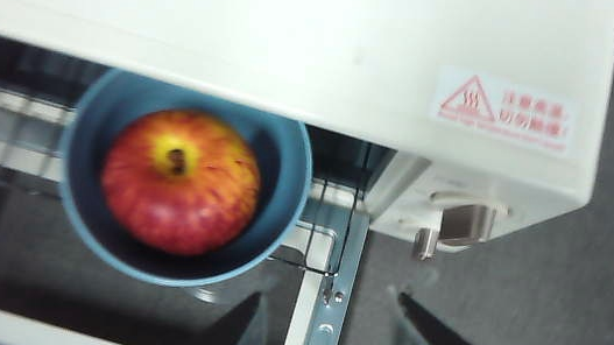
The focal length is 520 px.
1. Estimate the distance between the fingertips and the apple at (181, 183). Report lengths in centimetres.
approx. 13.5 cm
